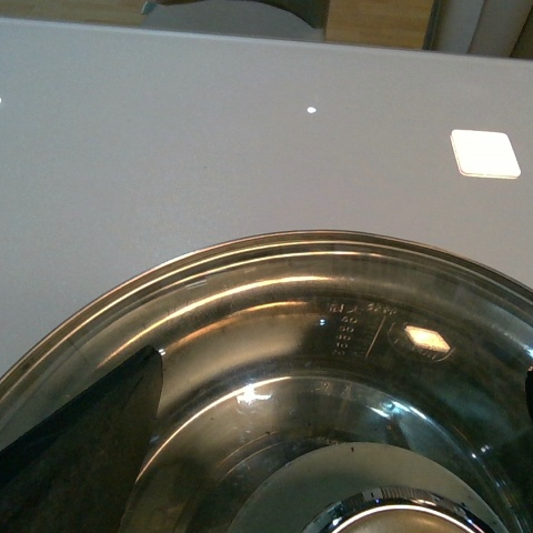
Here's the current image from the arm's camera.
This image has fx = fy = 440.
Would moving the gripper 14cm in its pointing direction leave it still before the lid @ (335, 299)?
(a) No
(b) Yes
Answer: a
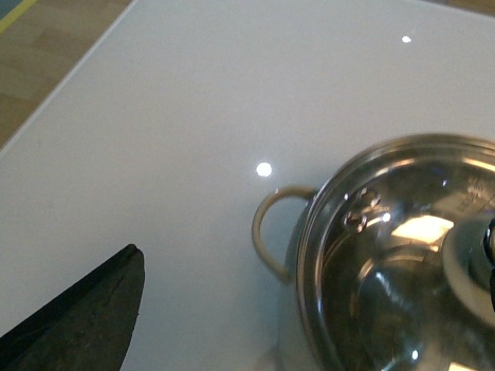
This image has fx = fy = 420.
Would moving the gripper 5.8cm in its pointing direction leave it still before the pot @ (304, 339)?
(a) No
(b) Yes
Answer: b
